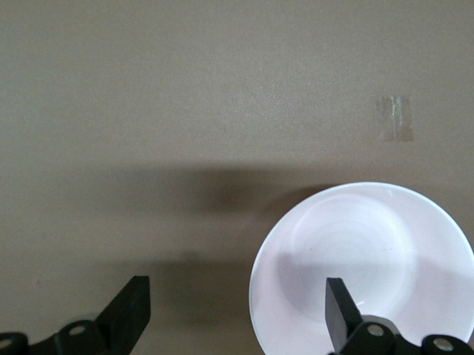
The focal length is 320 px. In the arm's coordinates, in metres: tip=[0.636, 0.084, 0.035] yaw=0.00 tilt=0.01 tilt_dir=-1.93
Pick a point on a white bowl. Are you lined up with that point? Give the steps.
White bowl: at (403, 259)
Going straight down, the gripper lands at: (243, 253)
Error right in the picture: about 0.103 m
Error up in the picture: about -0.006 m
Picture right, in the arm's axes = (cos(yaw), sin(yaw)) = (cos(0.00), sin(0.00)) = (1.000, 0.000)
Picture up, in the arm's axes = (-sin(yaw), cos(yaw)) = (0.000, 1.000)
Move = error right * picture right + error up * picture up = 0.103 * (1.000, 0.000) + (-0.006) * (0.000, 1.000) = (0.103, -0.006) m
Target = tip + move = (0.636, 0.084) + (0.103, -0.006) = (0.739, 0.078) m
Distance to move = sqrt(0.103^2 + (-0.006)^2) = 0.103 m
Lined up (within 0.02 m)? 0.103 >= 0.02, so no
